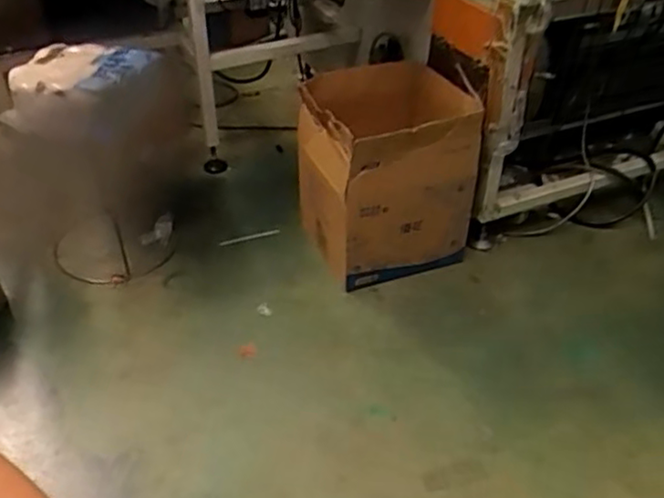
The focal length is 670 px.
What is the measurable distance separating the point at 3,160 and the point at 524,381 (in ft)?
4.736

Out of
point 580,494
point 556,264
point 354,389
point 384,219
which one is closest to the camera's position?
point 580,494

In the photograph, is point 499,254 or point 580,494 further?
point 499,254

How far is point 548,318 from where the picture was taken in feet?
5.688

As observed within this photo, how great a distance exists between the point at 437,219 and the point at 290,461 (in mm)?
756

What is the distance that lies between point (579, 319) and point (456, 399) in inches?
17.28

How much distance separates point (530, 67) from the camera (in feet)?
5.488

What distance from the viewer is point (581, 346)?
1.672 metres

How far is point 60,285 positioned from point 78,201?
23.4 centimetres

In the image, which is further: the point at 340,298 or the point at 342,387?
the point at 340,298

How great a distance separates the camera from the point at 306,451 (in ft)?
4.655

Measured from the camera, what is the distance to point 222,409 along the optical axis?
1.506 metres

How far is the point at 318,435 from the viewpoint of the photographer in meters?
1.455

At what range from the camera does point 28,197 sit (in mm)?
1811

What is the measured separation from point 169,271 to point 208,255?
0.419ft

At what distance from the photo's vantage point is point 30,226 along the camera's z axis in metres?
1.833

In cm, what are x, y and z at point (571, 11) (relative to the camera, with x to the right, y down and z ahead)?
(58.6, -58.1, 163.3)

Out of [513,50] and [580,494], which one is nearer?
[580,494]

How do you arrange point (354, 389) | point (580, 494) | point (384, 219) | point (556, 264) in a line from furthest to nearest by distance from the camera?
point (556, 264)
point (384, 219)
point (354, 389)
point (580, 494)

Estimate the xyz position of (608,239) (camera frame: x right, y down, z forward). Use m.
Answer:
(0.853, -0.030, 2.058)

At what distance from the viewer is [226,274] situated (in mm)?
1882

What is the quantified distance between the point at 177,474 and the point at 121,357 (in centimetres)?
37.7

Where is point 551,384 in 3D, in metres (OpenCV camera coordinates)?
(0.527, 0.325, 1.603)
